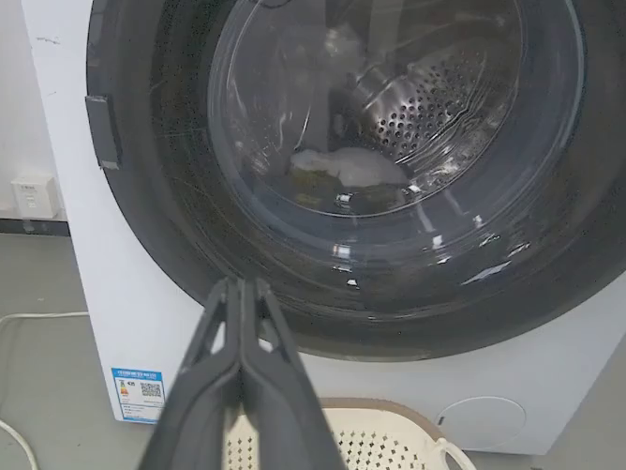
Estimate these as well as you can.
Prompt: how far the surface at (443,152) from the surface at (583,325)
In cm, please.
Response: 26.9 centimeters

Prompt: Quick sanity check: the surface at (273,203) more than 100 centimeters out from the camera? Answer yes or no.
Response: no

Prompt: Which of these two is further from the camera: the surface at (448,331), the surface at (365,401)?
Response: the surface at (365,401)

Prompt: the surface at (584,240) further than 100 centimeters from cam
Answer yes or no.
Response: no

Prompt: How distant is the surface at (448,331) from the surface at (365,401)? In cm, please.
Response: 15.4 centimeters

